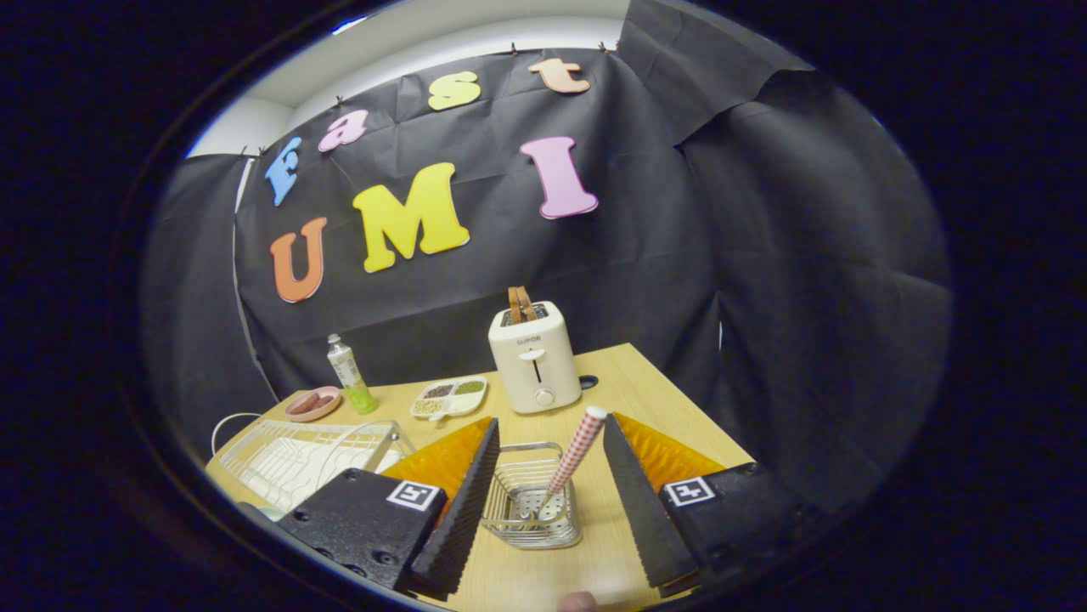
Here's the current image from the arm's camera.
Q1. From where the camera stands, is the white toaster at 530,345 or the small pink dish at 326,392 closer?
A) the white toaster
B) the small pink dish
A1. A) the white toaster

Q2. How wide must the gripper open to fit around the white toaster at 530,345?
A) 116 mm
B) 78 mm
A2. A) 116 mm

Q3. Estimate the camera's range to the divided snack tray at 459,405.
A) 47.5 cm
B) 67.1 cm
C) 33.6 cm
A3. A) 47.5 cm

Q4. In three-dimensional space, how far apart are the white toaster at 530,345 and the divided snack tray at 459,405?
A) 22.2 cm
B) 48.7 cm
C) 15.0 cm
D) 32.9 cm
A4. A) 22.2 cm

